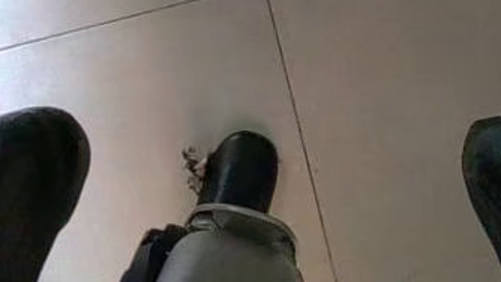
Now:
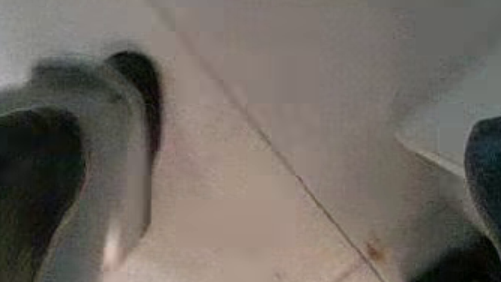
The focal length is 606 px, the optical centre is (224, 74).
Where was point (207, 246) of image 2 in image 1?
out of view
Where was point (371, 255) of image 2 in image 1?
out of view
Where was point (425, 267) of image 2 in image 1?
out of view
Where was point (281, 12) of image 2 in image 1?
[431, 267]
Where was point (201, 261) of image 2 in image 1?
out of view
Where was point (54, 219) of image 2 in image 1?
on the gripper
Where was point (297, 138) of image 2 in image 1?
out of view
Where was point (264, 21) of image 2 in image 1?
[412, 268]
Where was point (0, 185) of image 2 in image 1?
on the gripper
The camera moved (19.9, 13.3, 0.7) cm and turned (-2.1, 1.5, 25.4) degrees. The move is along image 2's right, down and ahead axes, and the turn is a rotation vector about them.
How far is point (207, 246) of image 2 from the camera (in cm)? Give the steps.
Match in image 1: out of view, so can't triangulate
Estimated depth: about 65.1 cm
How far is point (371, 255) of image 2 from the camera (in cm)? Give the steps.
Match in image 1: out of view, so can't triangulate
Estimated depth: about 64.6 cm
